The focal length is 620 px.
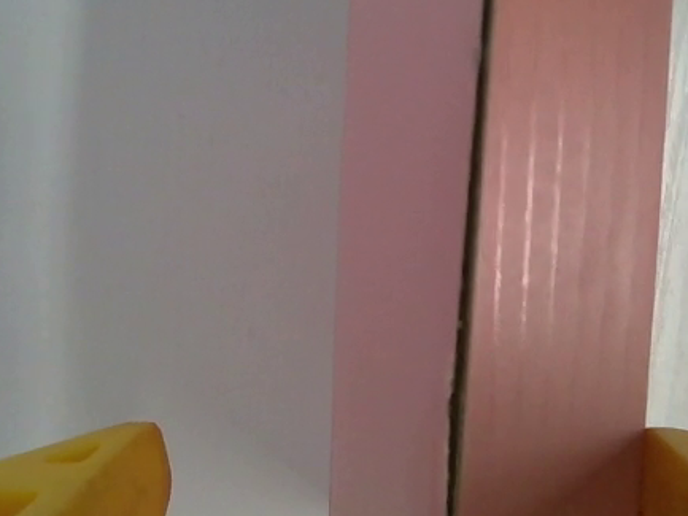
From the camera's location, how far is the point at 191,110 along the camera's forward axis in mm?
184

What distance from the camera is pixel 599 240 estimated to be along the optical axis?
8.3 centimetres

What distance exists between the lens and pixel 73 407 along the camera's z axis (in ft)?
0.63

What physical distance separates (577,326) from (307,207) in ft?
0.38

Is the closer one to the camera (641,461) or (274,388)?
(641,461)

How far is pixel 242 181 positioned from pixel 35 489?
12.2 cm

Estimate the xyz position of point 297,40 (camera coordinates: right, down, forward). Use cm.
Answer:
(-1.3, -6.4, 18.2)

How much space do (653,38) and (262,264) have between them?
5.18 inches

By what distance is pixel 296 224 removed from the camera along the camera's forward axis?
0.19m

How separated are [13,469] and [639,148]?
0.296 ft

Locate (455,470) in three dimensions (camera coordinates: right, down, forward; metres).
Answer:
(0.015, 0.028, 0.081)

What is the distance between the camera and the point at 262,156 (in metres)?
0.19

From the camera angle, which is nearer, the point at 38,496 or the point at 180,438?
the point at 38,496

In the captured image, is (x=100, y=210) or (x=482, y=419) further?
(x=100, y=210)

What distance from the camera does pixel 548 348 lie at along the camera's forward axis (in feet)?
0.27

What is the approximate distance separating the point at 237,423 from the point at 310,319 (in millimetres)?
38

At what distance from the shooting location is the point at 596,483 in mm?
86

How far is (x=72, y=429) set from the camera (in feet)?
0.64

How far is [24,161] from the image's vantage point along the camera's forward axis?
18.5cm

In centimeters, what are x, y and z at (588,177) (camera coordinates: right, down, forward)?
(3.3, -1.1, 8.1)

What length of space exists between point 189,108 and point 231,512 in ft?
0.40
